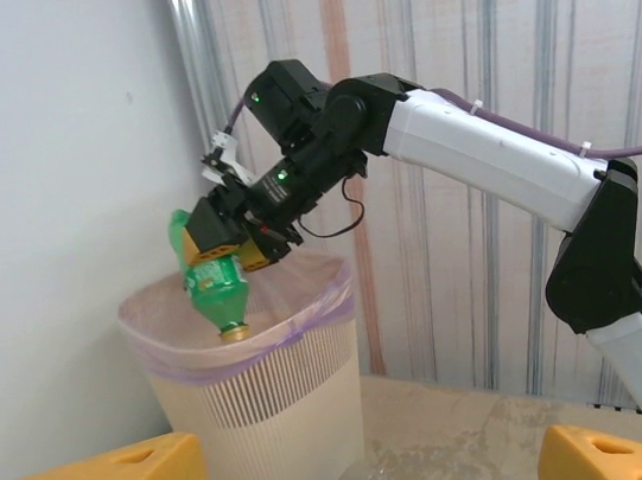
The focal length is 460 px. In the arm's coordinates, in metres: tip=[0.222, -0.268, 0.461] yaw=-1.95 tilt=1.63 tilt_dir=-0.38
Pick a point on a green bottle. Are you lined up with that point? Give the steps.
Green bottle: at (213, 277)
Spot straight below the gripper: below the picture
Offset right in the picture ≈ -0.174 m
Offset up in the picture ≈ 0.366 m
Picture right, in the arm's axes = (cos(yaw), sin(yaw)) = (cos(-1.95), sin(-1.95)) = (-0.370, -0.929)
Picture up, in the arm's axes = (-sin(yaw), cos(yaw)) = (0.929, -0.370)
Move = offset right × picture right + offset up × picture up = -0.174 × (-0.370, -0.929) + 0.366 × (0.929, -0.370) = (0.404, 0.026) m
Goal = tip + move = (0.222, -0.268) + (0.404, 0.026) = (0.626, -0.242) m
Distance to move = √(0.404² + 0.026²) = 0.405 m
Lined up (within 0.02 m)? 0.405 ≥ 0.02, so no
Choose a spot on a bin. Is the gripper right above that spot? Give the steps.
Bin: at (267, 390)
Spot straight below the gripper: below the picture
Offset right in the picture ≈ -0.130 m
Offset up in the picture ≈ 0.319 m
Picture right, in the arm's axes = (cos(yaw), sin(yaw)) = (cos(-1.95), sin(-1.95)) = (-0.370, -0.929)
Picture up, in the arm's axes = (-sin(yaw), cos(yaw)) = (0.929, -0.370)
Move = offset right × picture right + offset up × picture up = -0.130 × (-0.370, -0.929) + 0.319 × (0.929, -0.370) = (0.344, 0.003) m
Goal = tip + move = (0.222, -0.268) + (0.344, 0.003) = (0.566, -0.265) m
Distance to move = √(0.344² + 0.003²) = 0.344 m
Lined up (within 0.02 m)? 0.344 ≥ 0.02, so no
